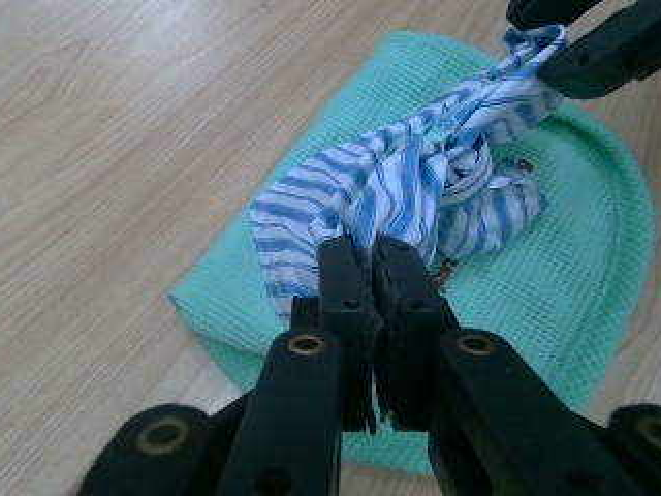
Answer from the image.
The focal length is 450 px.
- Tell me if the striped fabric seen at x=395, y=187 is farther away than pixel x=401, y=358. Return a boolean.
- True
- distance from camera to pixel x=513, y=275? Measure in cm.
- Its depth is about 17.6 cm.
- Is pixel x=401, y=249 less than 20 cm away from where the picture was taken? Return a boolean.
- True
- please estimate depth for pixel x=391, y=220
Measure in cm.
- It's roughly 10.9 cm from the lens.
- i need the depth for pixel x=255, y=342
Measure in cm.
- 14.9 cm from the camera.
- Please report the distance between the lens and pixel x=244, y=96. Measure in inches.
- Approximately 8.4 in.
